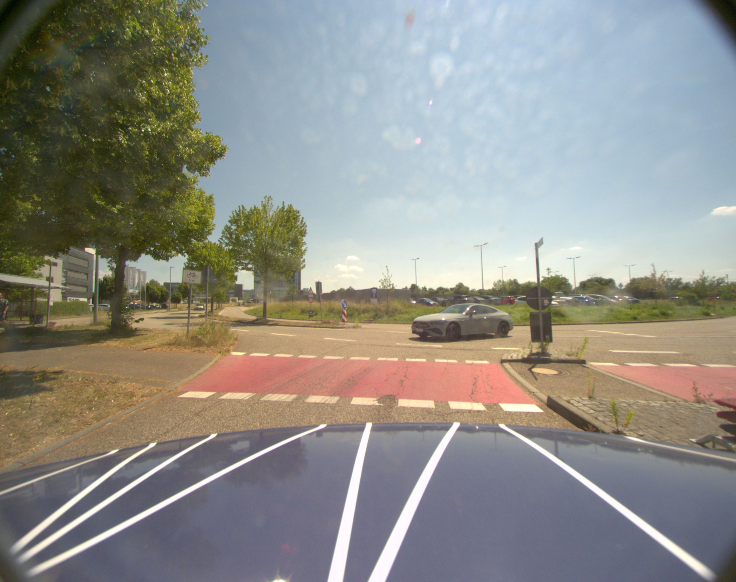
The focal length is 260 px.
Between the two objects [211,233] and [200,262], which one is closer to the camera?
[211,233]

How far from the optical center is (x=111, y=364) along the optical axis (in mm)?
6488

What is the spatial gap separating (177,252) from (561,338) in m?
18.3

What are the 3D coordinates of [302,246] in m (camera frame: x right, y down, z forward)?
(-5.62, -4.01, 21.72)

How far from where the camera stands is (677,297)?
30223mm

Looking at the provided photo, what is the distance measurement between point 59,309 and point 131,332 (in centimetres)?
2410

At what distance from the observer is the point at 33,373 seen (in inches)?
223

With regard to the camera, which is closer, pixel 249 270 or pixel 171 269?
pixel 249 270

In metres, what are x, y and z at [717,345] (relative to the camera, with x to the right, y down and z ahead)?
(11.66, 1.73, 8.65)

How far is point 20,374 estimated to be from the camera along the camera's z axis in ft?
18.1

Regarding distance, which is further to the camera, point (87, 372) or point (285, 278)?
point (285, 278)

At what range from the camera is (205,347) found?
7897mm

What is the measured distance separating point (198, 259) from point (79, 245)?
66.6ft

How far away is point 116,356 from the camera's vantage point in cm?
724

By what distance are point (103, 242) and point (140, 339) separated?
3.69 meters

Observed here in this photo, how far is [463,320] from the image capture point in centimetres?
992

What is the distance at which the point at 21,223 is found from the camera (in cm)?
616

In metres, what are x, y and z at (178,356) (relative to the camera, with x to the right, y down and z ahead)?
(-5.45, 1.79, 7.37)

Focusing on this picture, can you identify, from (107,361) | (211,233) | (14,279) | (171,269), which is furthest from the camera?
(171,269)

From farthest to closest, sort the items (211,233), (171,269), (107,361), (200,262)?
(171,269) → (200,262) → (211,233) → (107,361)

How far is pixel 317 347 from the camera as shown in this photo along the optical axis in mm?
8787

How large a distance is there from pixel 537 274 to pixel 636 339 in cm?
836

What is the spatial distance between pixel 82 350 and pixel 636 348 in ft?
56.8
